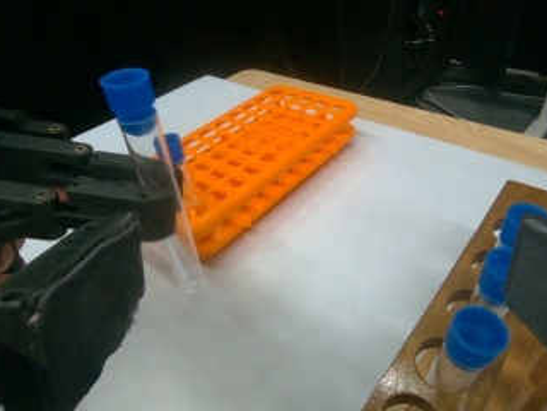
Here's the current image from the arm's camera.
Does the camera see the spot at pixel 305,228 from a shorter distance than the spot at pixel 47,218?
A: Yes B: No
B
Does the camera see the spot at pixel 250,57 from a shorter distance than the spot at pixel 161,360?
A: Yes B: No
B
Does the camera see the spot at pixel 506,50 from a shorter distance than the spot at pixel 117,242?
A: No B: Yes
A
